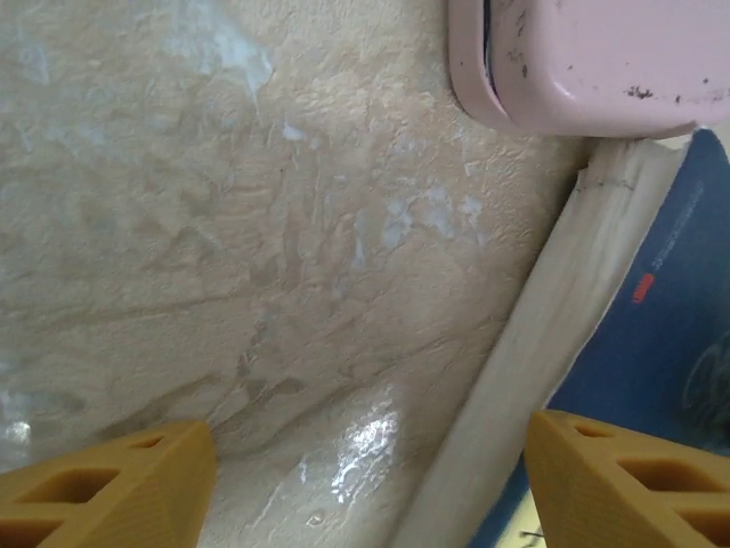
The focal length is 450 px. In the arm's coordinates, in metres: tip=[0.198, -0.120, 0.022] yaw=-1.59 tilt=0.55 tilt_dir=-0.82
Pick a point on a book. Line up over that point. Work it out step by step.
Book: pixel (614, 337)
Going straight down, the gripper lands at: (351, 420)
Gap right in the image ≈ 0.058 m
Gap up in the image ≈ 0.018 m
Image right, in the arm's axes = (cos(yaw), sin(yaw)) = (cos(-1.59), sin(-1.59)) = (-0.019, -1.000)
Image up, in the arm's axes = (-sin(yaw), cos(yaw)) = (1.000, -0.019)
Move = gap right * image right + gap up * image up = 0.058 * (-0.019, -1.000) + 0.018 * (1.000, -0.019) = (0.017, -0.058) m
New position = tip + move = (0.198, -0.120) + (0.017, -0.058) = (0.215, -0.178) m
Length of the move = sqrt(0.017^2 + (-0.058)^2) = 0.060 m
Lined up before the move (within 0.02 m)? 0.060 >= 0.02, so no
